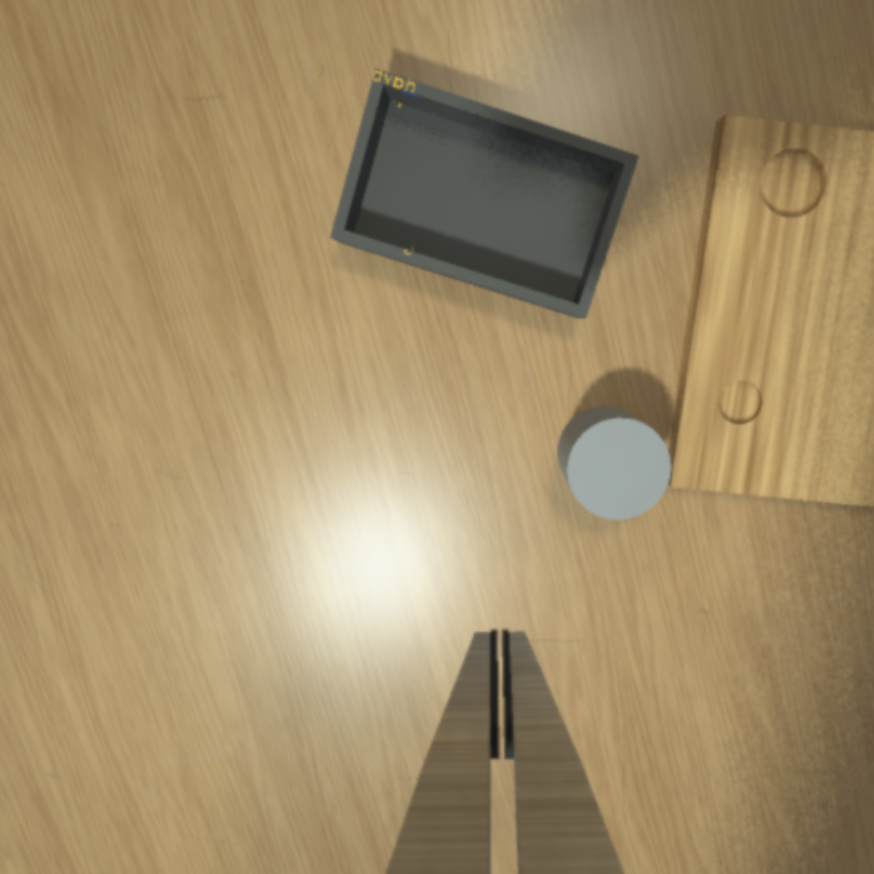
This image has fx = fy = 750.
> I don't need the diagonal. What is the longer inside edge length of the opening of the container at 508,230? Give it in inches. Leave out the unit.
3.7
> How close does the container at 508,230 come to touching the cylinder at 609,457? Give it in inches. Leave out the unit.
1.5
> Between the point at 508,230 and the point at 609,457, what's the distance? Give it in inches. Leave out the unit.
4.0
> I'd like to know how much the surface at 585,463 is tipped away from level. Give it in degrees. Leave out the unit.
0
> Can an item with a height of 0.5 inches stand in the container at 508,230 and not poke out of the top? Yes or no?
Yes.
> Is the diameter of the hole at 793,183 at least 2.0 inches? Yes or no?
No.
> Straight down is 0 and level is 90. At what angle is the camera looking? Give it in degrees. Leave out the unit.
10
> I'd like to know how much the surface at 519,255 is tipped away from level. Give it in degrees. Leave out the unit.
0
